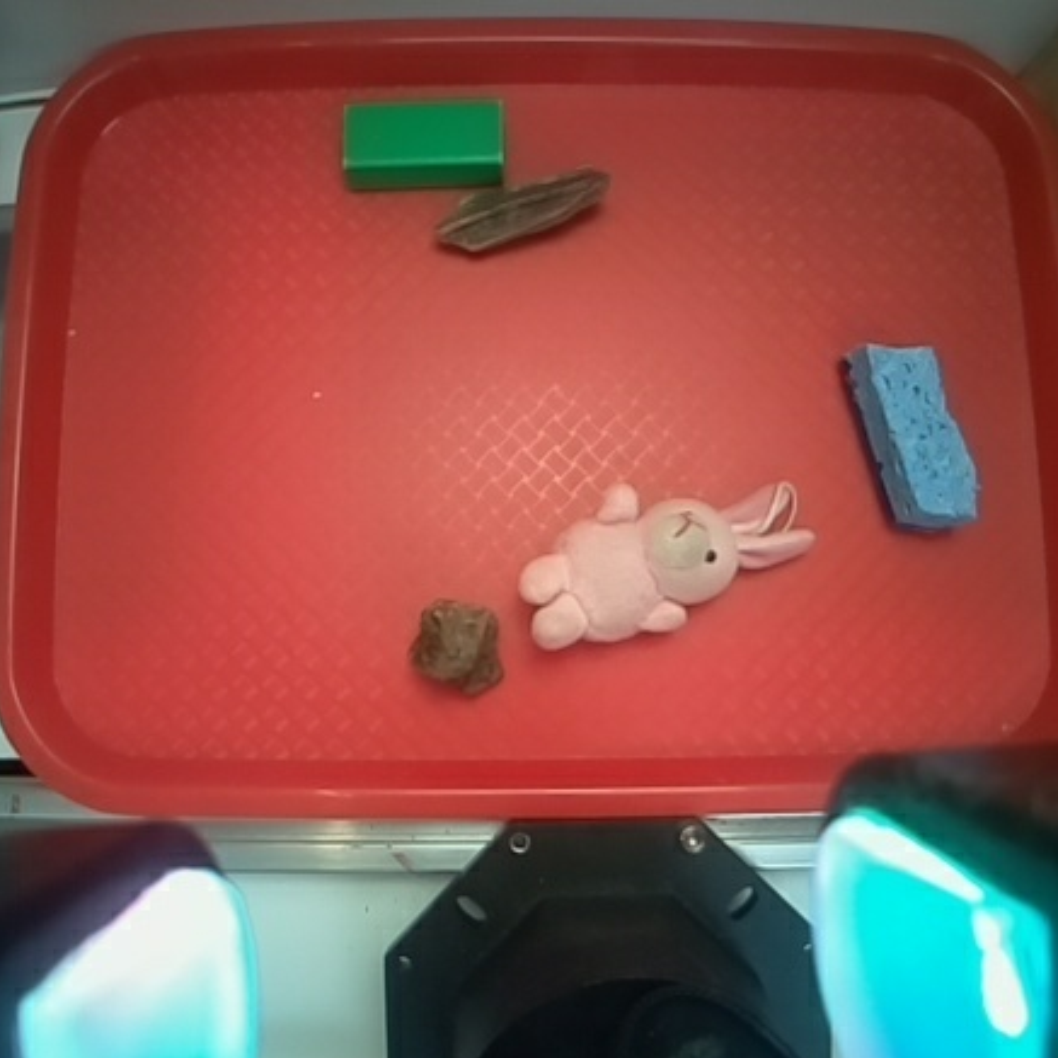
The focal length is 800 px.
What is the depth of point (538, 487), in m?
0.293
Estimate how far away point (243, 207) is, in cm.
29.7
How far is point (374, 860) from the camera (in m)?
0.281
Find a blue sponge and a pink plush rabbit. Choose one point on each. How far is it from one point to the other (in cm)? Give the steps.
Blue sponge: pixel (913, 432), depth: about 27.8 cm
Pink plush rabbit: pixel (637, 570), depth: about 26.8 cm
Offset across the image: about 11.1 cm
Depth offset = 27.8 - 26.8 = 1.0 cm
Total distance = sqrt(offset across the image^2 + depth offset^2) = sqrt(11.1^2 + 1.0^2) = 11.1 cm
